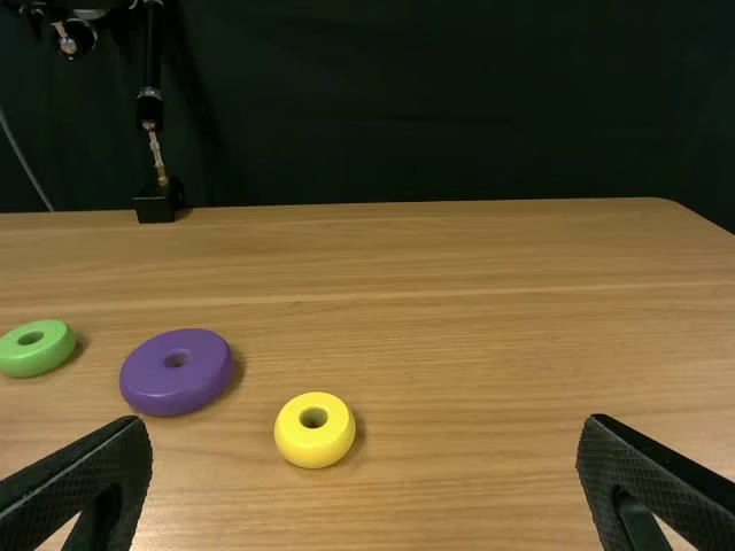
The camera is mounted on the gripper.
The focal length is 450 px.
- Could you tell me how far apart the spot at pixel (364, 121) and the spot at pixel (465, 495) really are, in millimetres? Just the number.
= 546
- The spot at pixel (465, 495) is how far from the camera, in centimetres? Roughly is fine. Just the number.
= 25
